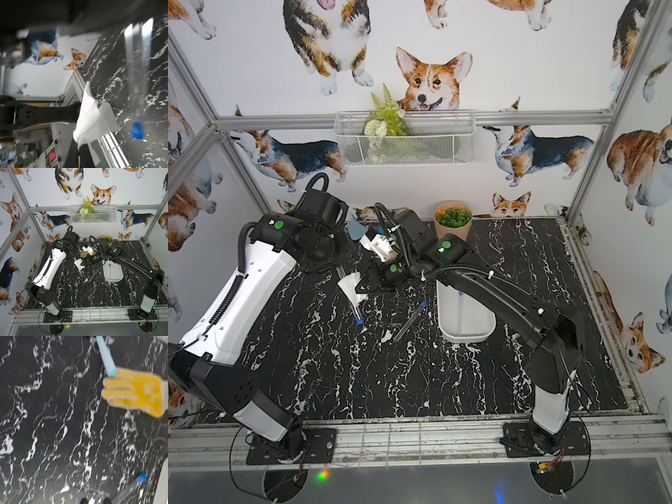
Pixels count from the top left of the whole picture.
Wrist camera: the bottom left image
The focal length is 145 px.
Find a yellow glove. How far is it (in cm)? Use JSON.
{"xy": [136, 391], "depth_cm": 38.7}
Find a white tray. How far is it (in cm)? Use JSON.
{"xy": [162, 477], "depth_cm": 38.3}
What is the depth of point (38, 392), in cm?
34.5
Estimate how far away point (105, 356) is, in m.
0.36
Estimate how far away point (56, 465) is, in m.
0.34
